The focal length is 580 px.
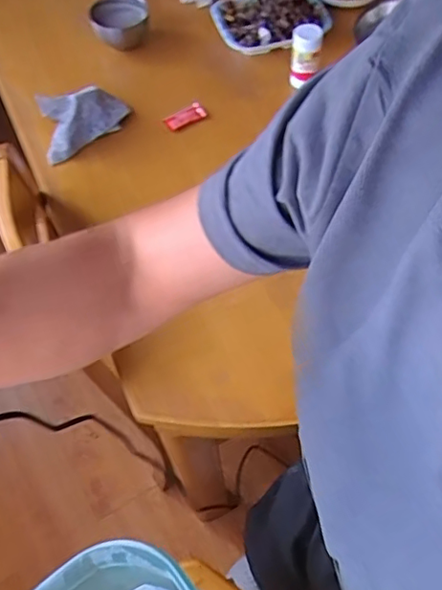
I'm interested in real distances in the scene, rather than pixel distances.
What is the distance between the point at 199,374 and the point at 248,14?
79.1 centimetres

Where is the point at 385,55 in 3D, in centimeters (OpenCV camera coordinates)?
(7.9, -11.5, 27.8)

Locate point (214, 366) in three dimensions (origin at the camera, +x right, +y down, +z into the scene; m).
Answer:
(-0.009, 0.100, 0.809)

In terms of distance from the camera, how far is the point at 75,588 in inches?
23.06

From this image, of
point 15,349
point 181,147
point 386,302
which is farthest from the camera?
point 181,147

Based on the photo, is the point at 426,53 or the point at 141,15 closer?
the point at 426,53

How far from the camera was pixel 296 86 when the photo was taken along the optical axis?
3.731 feet

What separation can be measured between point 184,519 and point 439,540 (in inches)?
46.03

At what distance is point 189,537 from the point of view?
140.1cm

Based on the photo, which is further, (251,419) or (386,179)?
(251,419)

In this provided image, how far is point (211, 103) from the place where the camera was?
3.723 feet

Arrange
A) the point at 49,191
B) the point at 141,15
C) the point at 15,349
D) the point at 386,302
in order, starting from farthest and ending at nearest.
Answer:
the point at 141,15
the point at 49,191
the point at 15,349
the point at 386,302

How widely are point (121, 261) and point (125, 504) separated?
1231 mm

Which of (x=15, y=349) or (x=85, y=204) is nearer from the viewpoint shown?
(x=15, y=349)

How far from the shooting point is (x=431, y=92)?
0.265 m

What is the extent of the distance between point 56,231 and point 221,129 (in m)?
0.376

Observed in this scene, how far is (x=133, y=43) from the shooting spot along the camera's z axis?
1.181 meters

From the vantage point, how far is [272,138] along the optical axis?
33.0 centimetres

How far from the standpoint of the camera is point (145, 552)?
1.811 ft

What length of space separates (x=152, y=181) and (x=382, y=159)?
0.866 meters

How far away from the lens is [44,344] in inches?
14.30

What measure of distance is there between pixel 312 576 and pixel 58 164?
0.775m

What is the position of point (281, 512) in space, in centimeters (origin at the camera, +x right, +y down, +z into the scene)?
(7.5, 26.8, 70.7)
